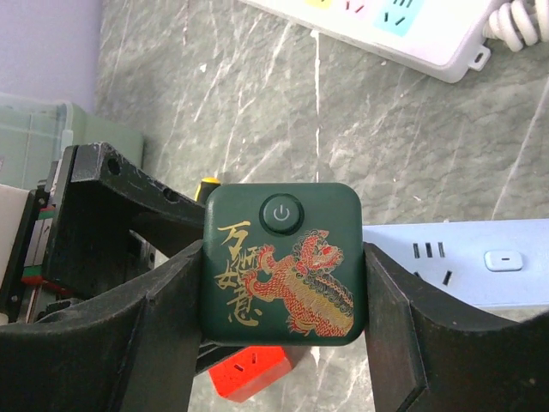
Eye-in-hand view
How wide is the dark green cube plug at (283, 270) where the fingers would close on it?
Best guess: 0.055 meters.
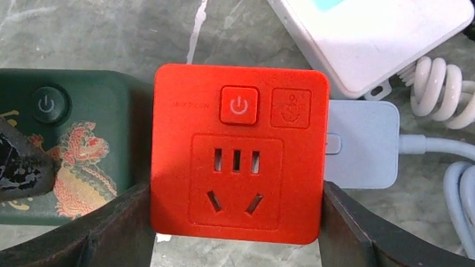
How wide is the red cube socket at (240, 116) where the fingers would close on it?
Best guess: 0.058 meters.
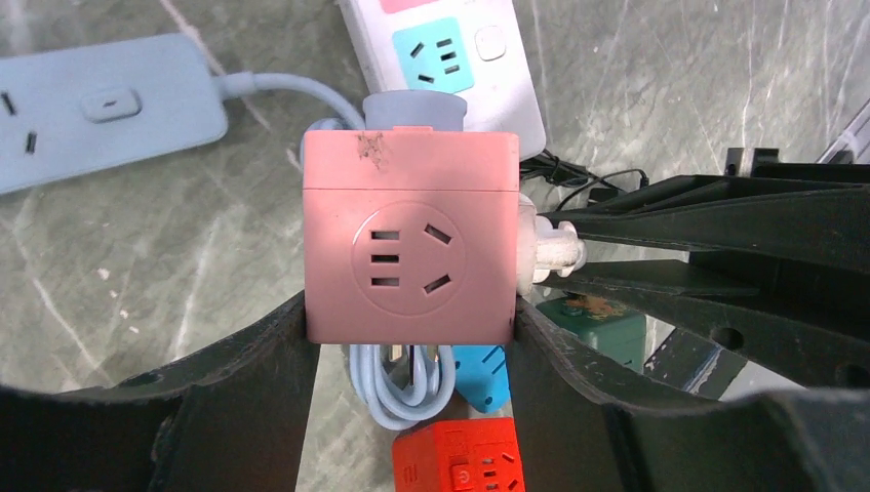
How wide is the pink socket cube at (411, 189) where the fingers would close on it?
Best guess: 0.057 meters.
